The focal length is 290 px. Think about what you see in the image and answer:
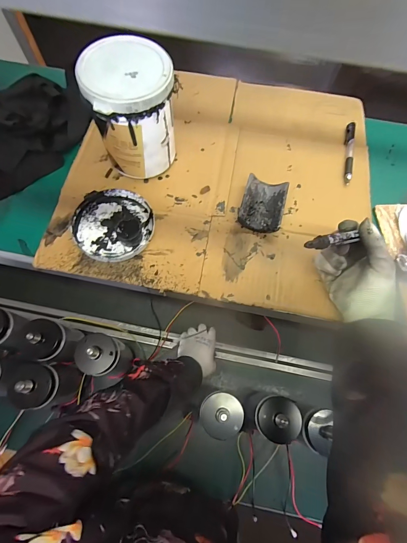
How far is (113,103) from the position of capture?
0.339 meters

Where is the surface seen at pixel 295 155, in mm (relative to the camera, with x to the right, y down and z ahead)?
(162, -205, 508)

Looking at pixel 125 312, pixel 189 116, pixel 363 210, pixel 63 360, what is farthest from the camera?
pixel 125 312

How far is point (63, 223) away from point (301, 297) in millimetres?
369

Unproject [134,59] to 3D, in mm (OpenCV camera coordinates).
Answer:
(-86, -265, 360)

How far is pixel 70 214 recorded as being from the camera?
0.431m

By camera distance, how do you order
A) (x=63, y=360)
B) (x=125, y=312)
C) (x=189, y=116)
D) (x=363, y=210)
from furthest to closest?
(x=125, y=312), (x=63, y=360), (x=189, y=116), (x=363, y=210)

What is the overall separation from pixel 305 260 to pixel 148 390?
0.329m

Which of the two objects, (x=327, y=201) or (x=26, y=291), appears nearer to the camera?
(x=327, y=201)

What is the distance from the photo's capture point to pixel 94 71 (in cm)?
34.7

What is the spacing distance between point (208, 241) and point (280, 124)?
28.6cm

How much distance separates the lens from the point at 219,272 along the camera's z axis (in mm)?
418

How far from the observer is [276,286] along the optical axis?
413 mm

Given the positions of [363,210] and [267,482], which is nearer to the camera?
[363,210]

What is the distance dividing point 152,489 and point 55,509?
30.5 cm

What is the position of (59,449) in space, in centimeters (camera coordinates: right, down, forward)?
(-14.8, 18.2, 29.5)

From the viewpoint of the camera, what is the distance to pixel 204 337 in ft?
2.200

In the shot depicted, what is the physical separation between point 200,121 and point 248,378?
0.610 meters

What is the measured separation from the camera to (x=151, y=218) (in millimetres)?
444

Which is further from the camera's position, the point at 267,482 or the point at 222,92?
the point at 267,482

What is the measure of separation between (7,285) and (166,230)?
2.054 ft

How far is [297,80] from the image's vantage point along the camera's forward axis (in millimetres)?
756

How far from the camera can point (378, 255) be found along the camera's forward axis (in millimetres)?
351
